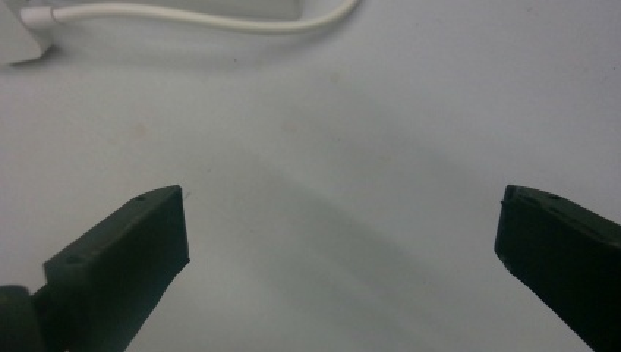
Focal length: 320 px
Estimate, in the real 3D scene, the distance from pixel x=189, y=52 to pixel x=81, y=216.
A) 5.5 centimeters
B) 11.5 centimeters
B
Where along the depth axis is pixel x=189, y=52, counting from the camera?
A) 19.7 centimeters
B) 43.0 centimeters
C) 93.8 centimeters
A
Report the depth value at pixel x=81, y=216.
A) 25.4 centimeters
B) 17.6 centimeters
B
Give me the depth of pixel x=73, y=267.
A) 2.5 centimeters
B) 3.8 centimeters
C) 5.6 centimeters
C
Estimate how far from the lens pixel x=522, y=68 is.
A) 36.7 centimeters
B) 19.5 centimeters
B
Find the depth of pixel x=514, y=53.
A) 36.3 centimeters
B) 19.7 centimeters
B
